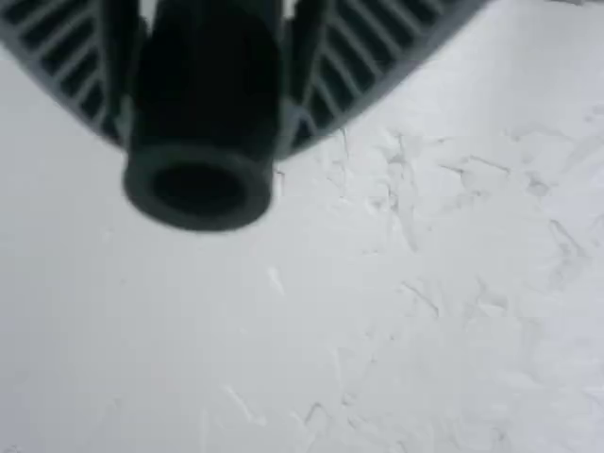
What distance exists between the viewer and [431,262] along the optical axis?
247 mm

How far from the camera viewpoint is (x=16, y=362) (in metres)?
0.260

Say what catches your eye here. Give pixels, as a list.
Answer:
- black cylindrical sleeve (200, 183)
